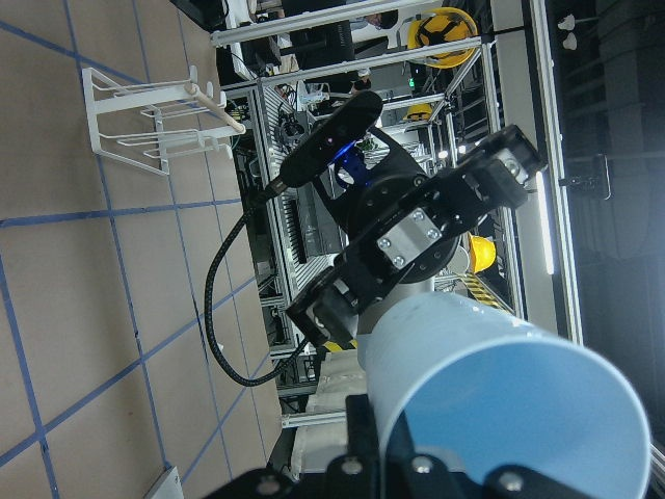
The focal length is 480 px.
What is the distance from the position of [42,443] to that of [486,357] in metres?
0.560

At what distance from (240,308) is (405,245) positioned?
1.101 m

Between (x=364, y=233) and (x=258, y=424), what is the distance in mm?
1167

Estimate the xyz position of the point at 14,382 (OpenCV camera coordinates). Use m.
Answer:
(-0.352, 0.145, 0.521)

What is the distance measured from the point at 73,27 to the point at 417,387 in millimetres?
819

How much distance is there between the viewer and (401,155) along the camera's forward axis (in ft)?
1.013

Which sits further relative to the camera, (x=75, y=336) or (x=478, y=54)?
(x=478, y=54)

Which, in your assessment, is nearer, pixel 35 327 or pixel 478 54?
pixel 35 327

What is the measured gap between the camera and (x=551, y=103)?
1.332 m

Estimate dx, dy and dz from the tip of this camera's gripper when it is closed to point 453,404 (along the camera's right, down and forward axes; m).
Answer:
(0.036, 0.006, 0.037)

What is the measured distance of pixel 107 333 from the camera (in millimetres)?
699

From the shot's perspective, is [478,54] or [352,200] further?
[478,54]

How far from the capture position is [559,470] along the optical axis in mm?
163

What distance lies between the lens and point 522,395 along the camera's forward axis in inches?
7.14

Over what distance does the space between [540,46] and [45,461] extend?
4.676ft

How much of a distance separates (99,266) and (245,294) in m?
0.674

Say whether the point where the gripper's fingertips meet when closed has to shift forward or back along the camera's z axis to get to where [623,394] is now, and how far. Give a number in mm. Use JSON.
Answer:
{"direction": "back", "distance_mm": 21}

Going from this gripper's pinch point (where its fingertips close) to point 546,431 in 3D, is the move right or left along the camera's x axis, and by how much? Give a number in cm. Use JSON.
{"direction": "right", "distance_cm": 6.3}

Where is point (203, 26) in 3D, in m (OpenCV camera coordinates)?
(-0.369, -0.613, 1.324)

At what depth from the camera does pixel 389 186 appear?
29.3 centimetres

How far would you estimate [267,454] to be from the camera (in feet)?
4.420

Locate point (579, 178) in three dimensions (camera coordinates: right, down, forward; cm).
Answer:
(68.2, -19.8, 135.3)

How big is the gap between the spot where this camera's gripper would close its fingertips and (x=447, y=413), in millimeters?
50

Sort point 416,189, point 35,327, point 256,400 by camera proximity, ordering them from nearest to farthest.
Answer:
point 416,189 < point 35,327 < point 256,400

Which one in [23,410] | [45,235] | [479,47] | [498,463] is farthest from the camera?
[479,47]

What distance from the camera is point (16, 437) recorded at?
0.512 m

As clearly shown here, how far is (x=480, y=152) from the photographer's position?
24.6cm
